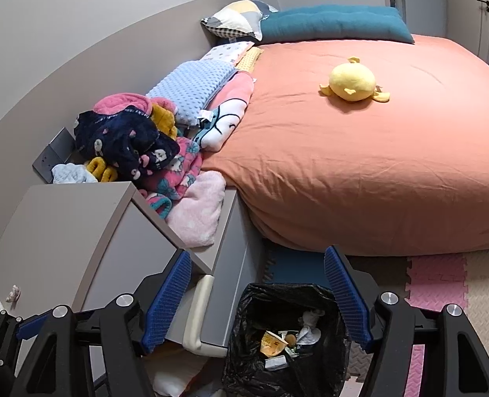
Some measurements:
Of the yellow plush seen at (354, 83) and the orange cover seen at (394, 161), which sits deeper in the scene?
the yellow plush

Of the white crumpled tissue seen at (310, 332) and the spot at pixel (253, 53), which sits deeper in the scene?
the spot at pixel (253, 53)

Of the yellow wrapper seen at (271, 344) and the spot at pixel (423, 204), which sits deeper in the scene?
the yellow wrapper seen at (271, 344)

